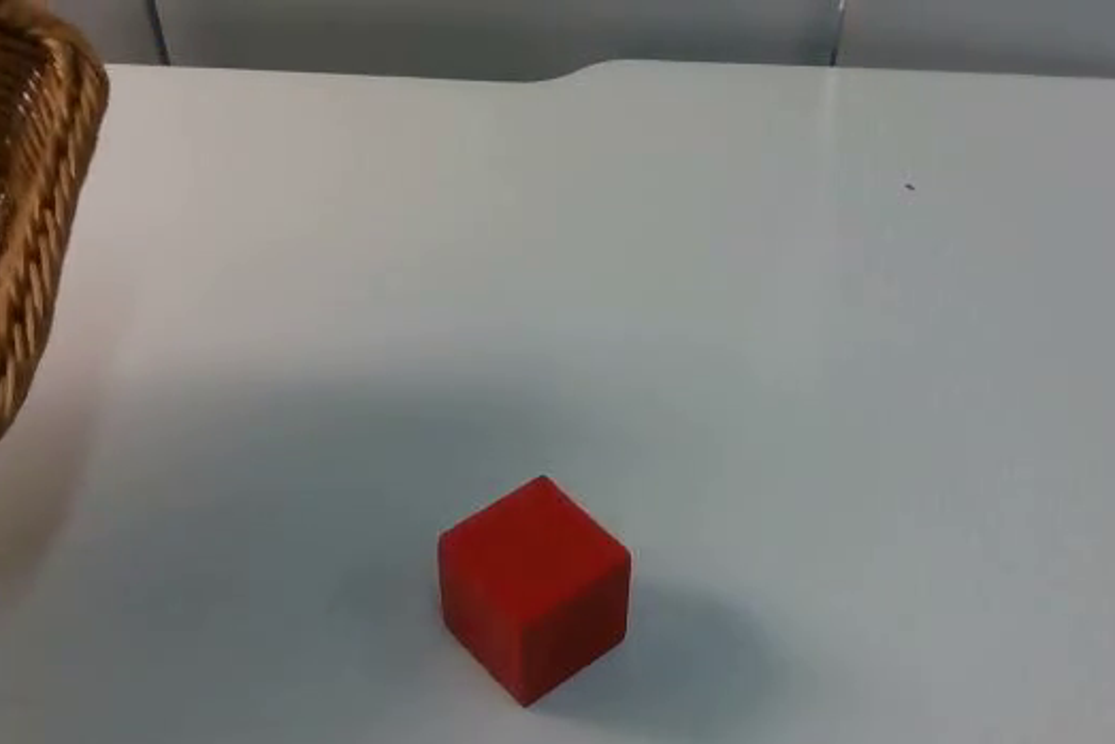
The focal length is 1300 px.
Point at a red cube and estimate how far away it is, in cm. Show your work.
Location: (534, 587)
Edge pixels: (484, 510), (588, 663)
Size in pixels = √((588 - 484)² + (663 - 510)²) = 185 px
Actual size ≈ 6.8 cm
Depth = focal length · actual size / size in pixels = 1300 · 6.8 / 185 = 47.8 cm
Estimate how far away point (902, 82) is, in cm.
75.4
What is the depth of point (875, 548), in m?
0.520
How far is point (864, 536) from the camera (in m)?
0.525
